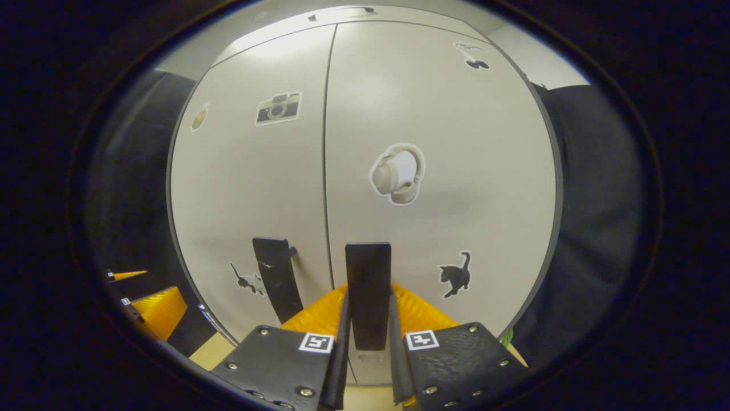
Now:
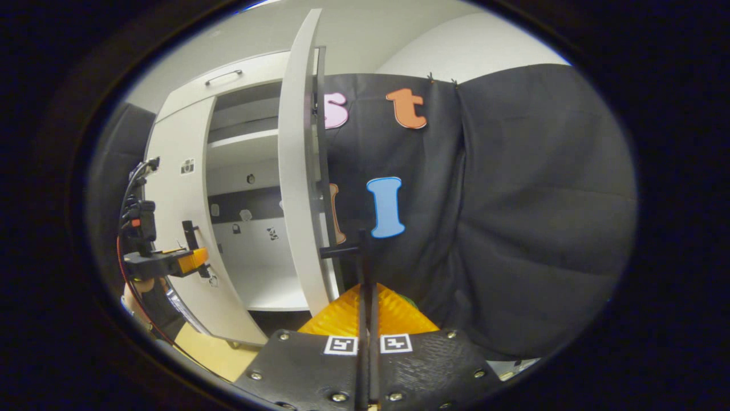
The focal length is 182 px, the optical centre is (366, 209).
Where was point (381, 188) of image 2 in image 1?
hidden
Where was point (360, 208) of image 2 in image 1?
hidden
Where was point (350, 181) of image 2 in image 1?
hidden
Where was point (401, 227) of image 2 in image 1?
hidden
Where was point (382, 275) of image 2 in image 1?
hidden
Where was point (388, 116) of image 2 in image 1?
hidden
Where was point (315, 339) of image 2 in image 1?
on the gripper
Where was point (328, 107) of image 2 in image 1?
hidden
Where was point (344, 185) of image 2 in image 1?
hidden
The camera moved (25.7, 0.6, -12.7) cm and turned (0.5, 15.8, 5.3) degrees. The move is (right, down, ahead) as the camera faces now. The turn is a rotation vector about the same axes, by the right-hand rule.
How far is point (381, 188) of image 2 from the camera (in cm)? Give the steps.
Same point in image 1: hidden, so can't triangulate
Depth by eye ≈ 79.4 cm
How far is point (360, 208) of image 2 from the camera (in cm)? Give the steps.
Same point in image 1: hidden, so can't triangulate
Depth by eye ≈ 80.8 cm
